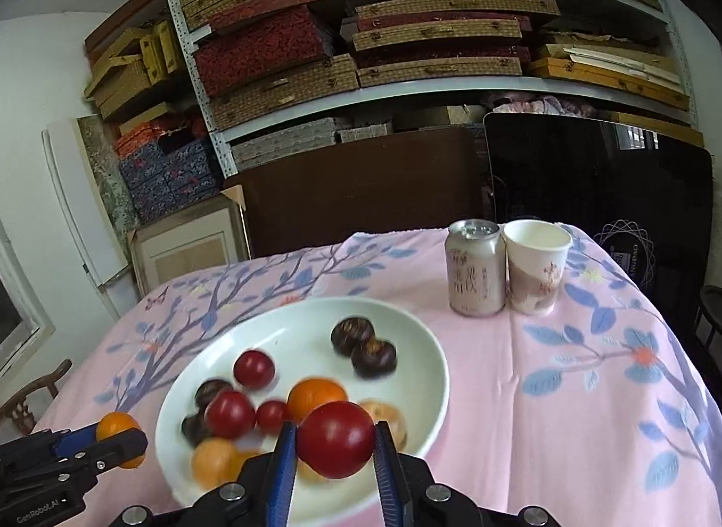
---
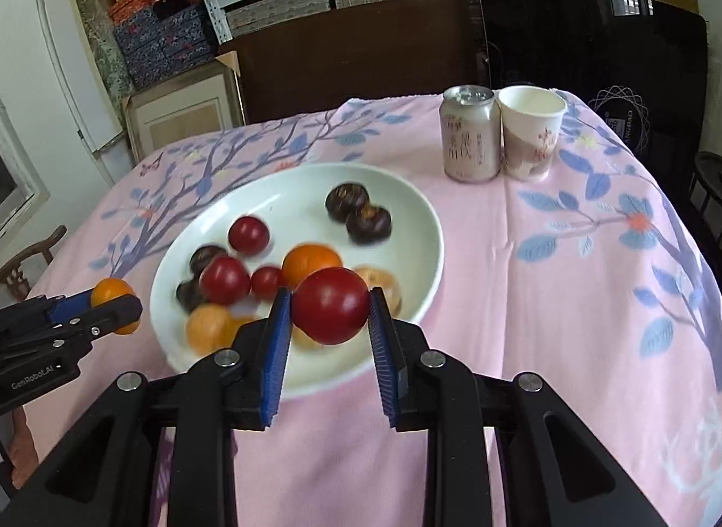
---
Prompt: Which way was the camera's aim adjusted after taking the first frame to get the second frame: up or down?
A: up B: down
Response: B

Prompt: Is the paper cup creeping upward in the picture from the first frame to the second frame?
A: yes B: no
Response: A

